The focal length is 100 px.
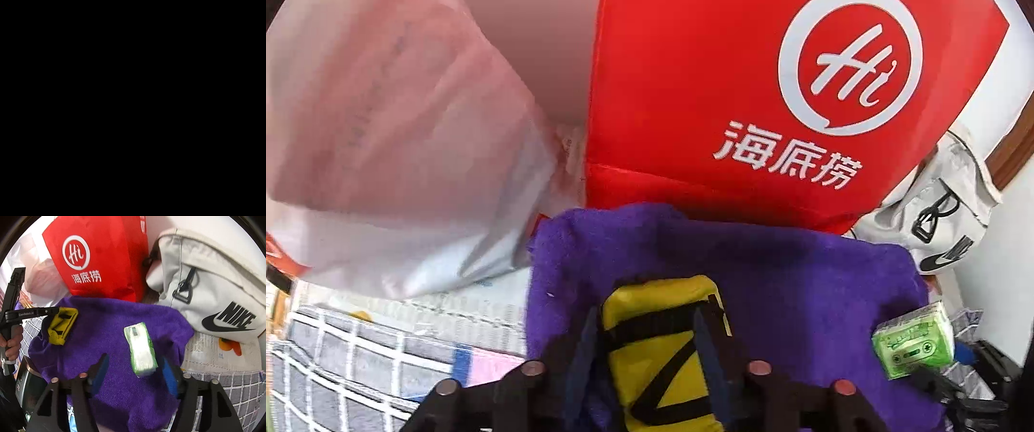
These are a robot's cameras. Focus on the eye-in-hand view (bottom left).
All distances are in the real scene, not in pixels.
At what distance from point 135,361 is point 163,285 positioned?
146 mm

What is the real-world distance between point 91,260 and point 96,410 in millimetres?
263

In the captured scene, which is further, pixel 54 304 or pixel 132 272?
pixel 54 304

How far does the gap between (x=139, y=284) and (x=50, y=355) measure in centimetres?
26.8

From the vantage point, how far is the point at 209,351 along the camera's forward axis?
15.9 centimetres

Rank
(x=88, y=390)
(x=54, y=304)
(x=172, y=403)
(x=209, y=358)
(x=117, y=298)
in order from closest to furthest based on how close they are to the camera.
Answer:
(x=88, y=390) < (x=172, y=403) < (x=209, y=358) < (x=117, y=298) < (x=54, y=304)

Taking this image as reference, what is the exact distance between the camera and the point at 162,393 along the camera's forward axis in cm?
12.0

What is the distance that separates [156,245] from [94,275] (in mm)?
137

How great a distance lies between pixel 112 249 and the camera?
12.4cm

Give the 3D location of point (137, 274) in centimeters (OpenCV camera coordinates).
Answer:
(0.4, -10.6, 17.9)

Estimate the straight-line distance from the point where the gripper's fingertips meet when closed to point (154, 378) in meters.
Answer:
0.05

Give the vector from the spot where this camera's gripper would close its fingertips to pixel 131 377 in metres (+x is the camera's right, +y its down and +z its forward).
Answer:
(-0.008, 0.041, 0.022)

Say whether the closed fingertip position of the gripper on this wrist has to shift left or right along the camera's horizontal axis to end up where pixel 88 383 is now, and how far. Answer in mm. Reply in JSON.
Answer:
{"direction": "left", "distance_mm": 39}

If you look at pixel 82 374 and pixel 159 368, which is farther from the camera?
pixel 159 368

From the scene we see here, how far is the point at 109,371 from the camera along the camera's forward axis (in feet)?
0.53

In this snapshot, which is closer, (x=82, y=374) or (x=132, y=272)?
(x=82, y=374)

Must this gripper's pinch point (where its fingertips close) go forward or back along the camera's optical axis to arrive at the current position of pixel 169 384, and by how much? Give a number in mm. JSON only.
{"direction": "back", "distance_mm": 49}

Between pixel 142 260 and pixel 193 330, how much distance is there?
166 mm

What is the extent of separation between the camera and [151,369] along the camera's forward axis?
0.301 feet

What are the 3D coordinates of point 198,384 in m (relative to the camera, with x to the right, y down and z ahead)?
(0.054, 0.047, 0.065)

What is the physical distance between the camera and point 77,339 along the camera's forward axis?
0.20 meters

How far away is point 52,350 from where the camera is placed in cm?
18.9

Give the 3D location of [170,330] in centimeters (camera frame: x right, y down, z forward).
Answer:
(5.8, 0.3, 16.1)

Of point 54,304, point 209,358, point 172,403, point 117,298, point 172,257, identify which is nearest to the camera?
point 172,403

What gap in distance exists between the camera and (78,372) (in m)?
0.16

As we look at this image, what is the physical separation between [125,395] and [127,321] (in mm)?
142

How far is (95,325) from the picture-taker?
21.8cm
